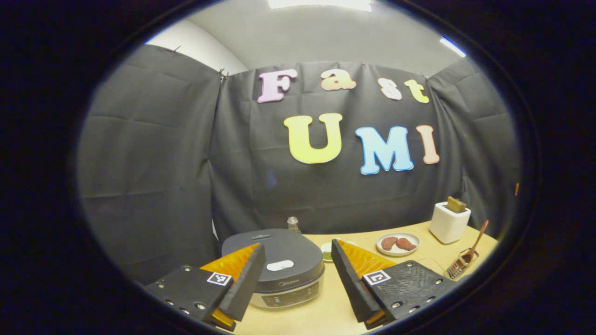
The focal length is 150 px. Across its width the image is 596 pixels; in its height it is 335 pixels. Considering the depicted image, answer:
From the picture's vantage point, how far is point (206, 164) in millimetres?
880

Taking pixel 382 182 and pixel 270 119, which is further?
pixel 270 119

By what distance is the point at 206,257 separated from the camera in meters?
0.67

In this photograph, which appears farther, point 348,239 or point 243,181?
point 243,181

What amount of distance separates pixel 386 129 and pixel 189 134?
1.26 meters

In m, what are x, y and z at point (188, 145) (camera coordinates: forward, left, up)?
(0.732, 0.688, 0.164)

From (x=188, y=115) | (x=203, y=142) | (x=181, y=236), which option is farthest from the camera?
(x=203, y=142)

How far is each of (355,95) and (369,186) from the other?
690mm

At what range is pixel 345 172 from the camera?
82.0cm

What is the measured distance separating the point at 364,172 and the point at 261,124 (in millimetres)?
725

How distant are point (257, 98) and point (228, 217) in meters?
0.98

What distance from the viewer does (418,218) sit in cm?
72.5

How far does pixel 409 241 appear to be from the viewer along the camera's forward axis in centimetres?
45.9

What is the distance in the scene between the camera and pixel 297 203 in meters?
0.85

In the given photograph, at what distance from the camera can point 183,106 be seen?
0.66 metres

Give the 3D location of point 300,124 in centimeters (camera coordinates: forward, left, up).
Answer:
(87.6, -1.1, 30.4)

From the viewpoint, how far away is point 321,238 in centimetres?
66.6

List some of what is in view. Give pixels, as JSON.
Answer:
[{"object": "table", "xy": [419, 260]}]
